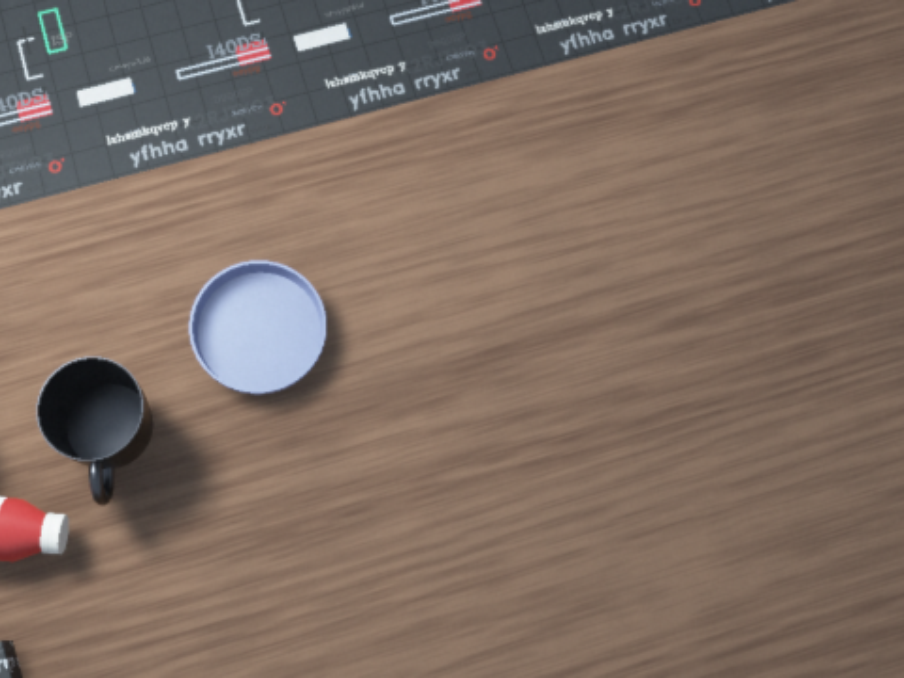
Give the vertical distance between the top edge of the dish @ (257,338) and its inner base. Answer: ~1.7 cm
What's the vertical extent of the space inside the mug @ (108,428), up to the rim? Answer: ~7.5 cm
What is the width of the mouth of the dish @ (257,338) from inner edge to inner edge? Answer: ~10.6 cm
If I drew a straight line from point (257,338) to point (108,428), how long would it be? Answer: ~14.0 cm
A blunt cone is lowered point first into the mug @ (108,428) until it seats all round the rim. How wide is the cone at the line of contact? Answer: ~7.6 cm
